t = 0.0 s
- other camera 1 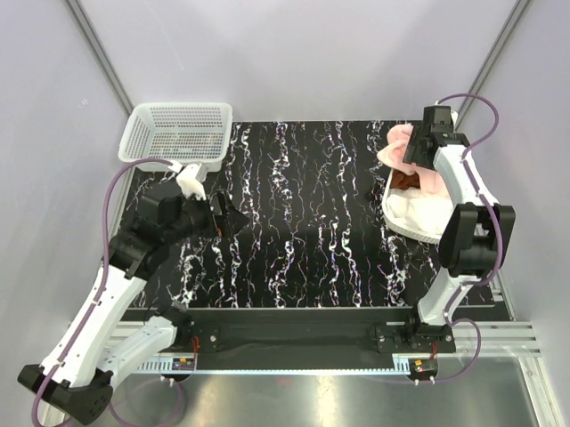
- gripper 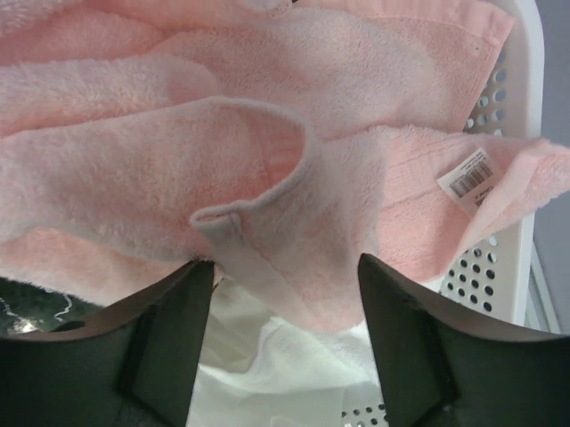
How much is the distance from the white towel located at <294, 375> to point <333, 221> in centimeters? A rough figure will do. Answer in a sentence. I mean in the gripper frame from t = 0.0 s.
The distance from the white towel located at <294, 375> to point <333, 221> is 16 cm.
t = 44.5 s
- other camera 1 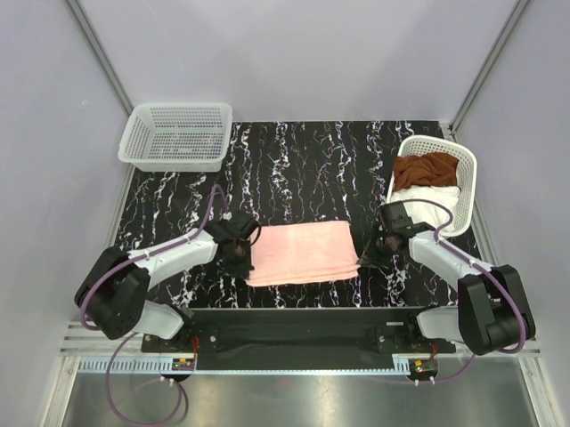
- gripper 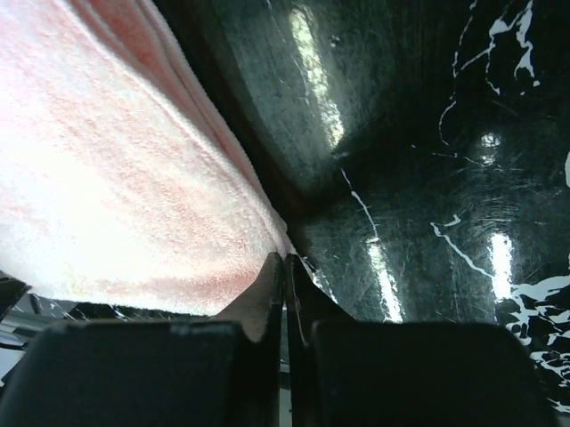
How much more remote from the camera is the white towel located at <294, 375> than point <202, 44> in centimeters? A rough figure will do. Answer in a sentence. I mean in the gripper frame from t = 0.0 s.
Along the depth axis, the white towel located at <294, 375> lies beyond point <202, 44> by 9 cm.
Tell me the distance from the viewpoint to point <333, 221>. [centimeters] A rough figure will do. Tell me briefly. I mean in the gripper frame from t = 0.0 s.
The camera depth at point <333, 221> is 15 cm.
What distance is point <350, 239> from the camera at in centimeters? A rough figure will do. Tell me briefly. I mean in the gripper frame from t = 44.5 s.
From the lens, point <350, 239> is about 15 cm away.
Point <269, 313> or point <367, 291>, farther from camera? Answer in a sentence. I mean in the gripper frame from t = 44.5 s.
Between point <269, 313> and point <367, 291>, the object deeper in the scene is point <367, 291>.
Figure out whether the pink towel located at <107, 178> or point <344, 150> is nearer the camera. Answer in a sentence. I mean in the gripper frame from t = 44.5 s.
Point <344, 150> and the pink towel located at <107, 178> differ in depth, and the closer of them is point <344, 150>.
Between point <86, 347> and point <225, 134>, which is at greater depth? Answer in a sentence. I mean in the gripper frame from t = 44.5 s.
Of point <86, 347> and point <225, 134>, the camera is farther from point <225, 134>.
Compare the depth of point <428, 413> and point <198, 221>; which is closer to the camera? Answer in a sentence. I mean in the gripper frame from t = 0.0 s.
Of point <428, 413> and point <198, 221>, the camera is closer to point <428, 413>.
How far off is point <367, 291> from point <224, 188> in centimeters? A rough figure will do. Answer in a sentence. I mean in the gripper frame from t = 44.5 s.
The actual distance between point <224, 188> and point <367, 291> is close to 8 cm.
